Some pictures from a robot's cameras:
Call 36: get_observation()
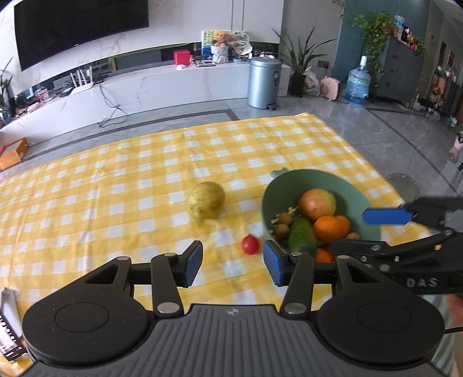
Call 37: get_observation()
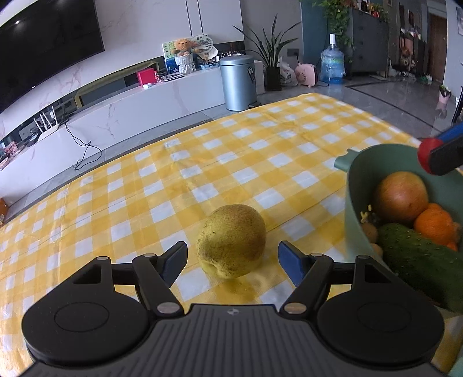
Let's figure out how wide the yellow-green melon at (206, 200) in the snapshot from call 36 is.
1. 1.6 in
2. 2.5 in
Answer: 2. 2.5 in
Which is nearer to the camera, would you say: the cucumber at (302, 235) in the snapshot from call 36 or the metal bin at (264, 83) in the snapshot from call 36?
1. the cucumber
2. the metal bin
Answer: 1. the cucumber
